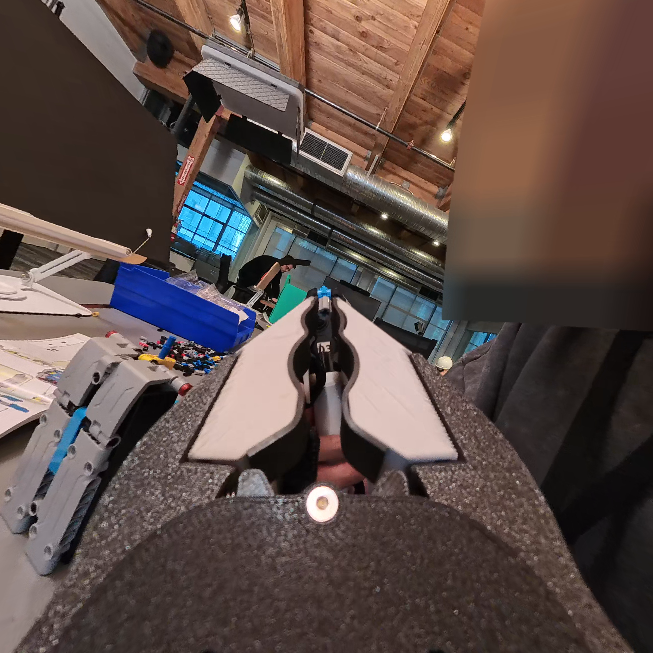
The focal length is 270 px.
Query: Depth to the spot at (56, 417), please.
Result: 6.2 in.
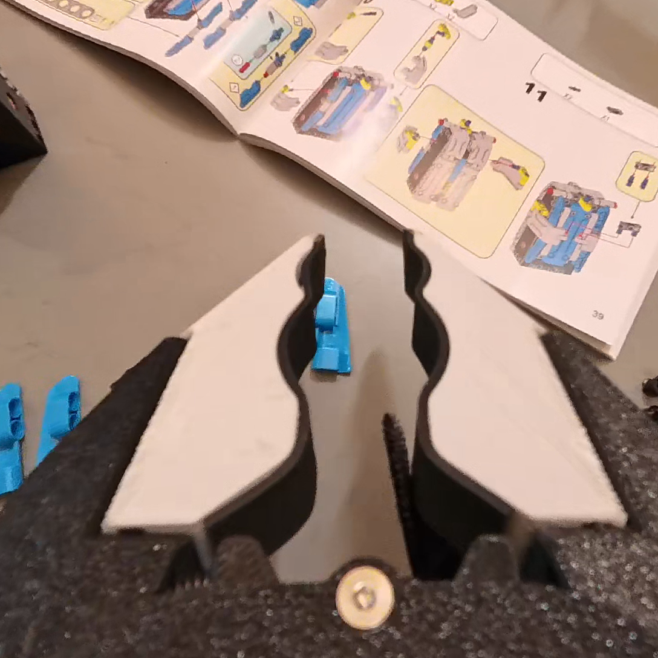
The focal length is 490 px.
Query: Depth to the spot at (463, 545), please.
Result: 3.0 in.
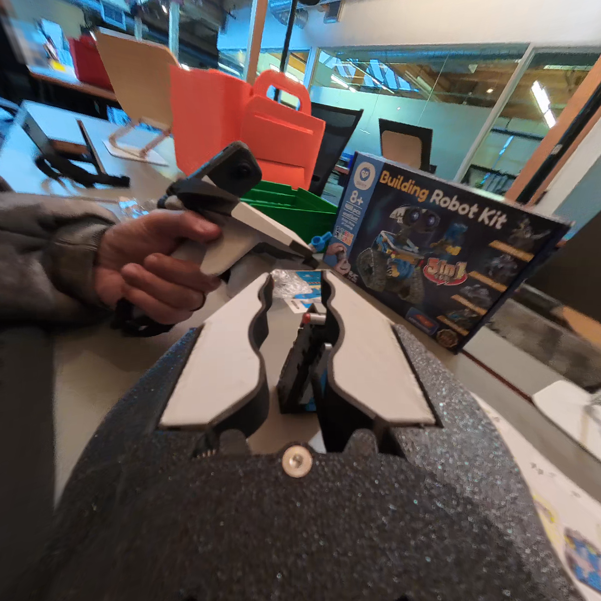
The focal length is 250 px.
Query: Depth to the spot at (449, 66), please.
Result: 138.7 in.
